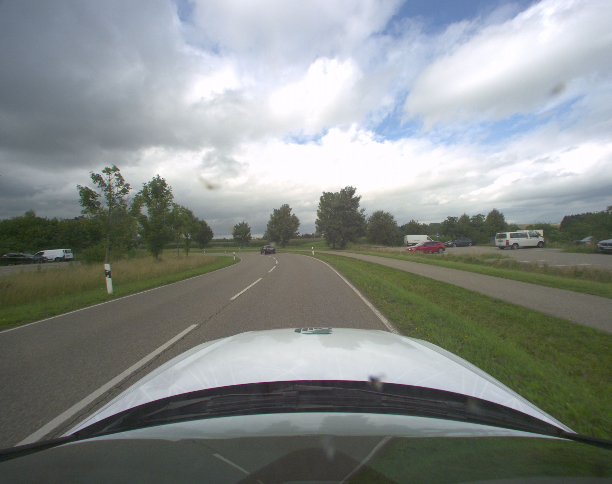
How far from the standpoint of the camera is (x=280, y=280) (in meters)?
9.32

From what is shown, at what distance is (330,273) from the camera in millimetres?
10837

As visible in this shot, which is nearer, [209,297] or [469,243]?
[209,297]

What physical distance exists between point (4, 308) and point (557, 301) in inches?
607

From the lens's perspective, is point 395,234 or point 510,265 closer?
point 510,265

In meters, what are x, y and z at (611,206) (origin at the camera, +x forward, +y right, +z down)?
(20.61, 27.12, -3.03)

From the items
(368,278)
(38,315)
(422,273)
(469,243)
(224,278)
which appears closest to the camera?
(38,315)

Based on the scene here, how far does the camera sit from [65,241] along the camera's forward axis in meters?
39.0

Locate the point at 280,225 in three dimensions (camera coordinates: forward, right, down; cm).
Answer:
(5550, -716, -357)

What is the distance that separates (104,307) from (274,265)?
35.4 ft

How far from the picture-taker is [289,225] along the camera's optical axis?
57319 mm

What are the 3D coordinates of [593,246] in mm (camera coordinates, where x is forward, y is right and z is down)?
(18821, 23296, 492)

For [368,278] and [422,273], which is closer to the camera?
[368,278]

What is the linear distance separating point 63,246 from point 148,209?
113 feet

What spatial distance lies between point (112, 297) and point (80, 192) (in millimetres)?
10691

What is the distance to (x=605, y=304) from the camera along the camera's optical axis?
5.52 meters

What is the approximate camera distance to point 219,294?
23.0ft

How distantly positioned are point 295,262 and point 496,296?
42.2 feet

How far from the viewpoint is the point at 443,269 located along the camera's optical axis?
40.8 ft

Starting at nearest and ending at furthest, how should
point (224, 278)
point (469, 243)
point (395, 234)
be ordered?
point (224, 278) → point (469, 243) → point (395, 234)

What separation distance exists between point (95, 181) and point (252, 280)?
1276 centimetres

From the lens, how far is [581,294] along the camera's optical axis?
6512mm

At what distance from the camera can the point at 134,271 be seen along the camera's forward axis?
11.7 meters
